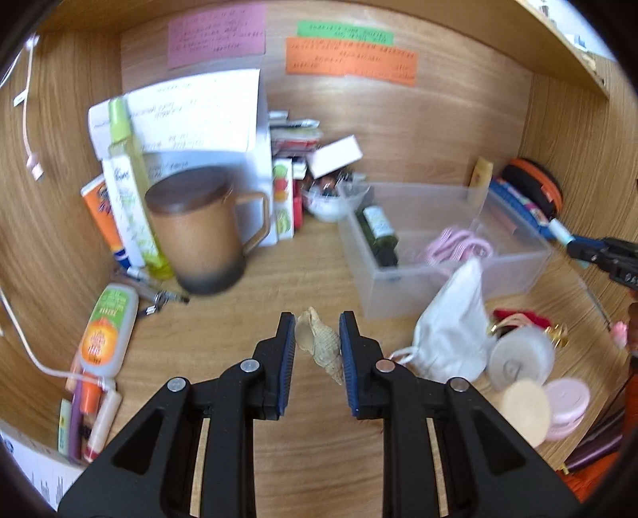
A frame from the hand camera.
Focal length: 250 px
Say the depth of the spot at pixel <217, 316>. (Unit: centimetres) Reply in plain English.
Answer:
Maybe 23 cm.
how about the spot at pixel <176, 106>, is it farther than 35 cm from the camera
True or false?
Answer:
false
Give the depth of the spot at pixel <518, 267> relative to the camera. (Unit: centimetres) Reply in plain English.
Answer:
Roughly 20 cm.
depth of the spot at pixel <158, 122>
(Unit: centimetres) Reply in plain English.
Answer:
It's 16 cm away.
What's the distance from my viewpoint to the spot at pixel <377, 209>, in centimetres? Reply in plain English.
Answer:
About 29 cm from the camera.
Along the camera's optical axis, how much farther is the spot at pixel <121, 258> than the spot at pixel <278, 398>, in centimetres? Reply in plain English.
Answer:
The spot at pixel <121, 258> sits 18 cm further back.
